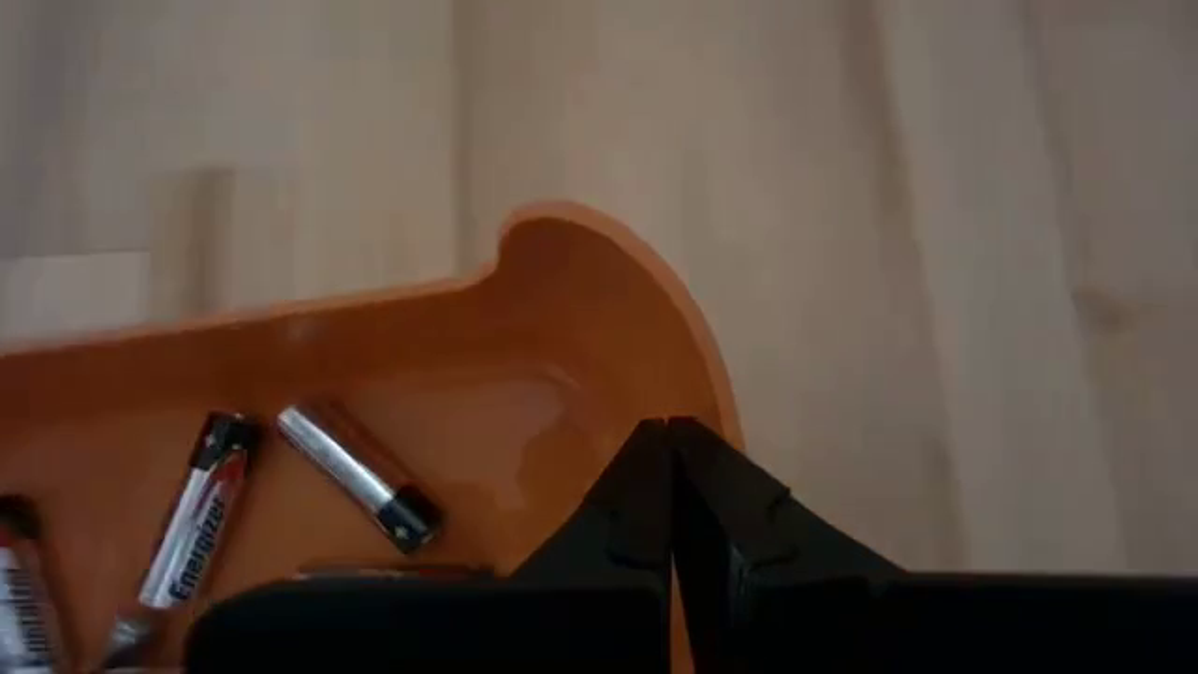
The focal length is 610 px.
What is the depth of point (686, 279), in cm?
18.0
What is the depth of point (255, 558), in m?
0.156
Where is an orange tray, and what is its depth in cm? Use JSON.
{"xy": [500, 367], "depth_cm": 16.2}
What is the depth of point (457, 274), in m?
0.179
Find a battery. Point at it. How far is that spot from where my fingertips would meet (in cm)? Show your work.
Where the fingertips would meet: at (659, 448), depth: about 11.0 cm
Battery: at (231, 433), depth: about 15.3 cm
Forward = object depth - fingertip depth = 15.3 - 11.0 = 4.3 cm
Right of the fingertips: about -10.5 cm
Down from the fingertips: about 0.4 cm
Total distance = sqrt(forward^2 + right^2 + down^2) = sqrt(4.3^2 + (-10.5)^2 + 0.4^2) = 11.4 cm
